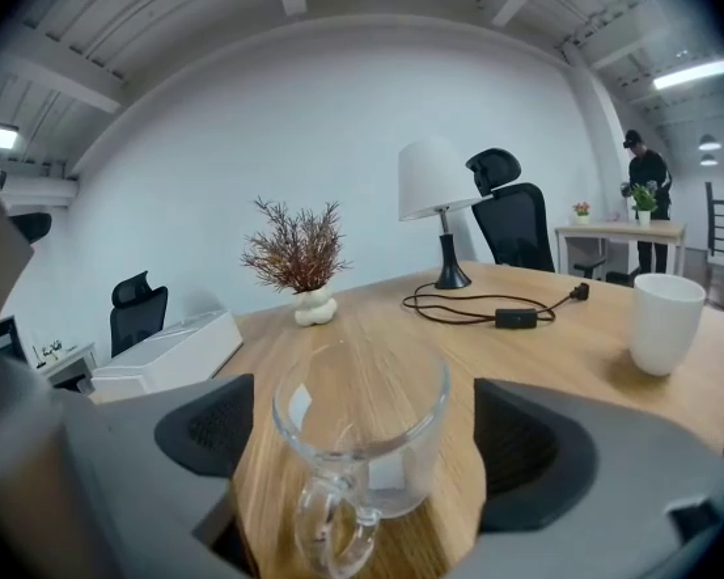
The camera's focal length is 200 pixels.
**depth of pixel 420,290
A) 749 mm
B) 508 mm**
B

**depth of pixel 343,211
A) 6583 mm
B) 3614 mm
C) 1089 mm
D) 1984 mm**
C

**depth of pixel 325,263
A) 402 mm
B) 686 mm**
A

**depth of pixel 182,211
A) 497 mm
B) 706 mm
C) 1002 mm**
C

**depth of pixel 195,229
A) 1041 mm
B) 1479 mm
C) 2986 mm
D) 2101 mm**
A

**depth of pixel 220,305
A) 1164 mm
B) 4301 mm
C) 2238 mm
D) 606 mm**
A

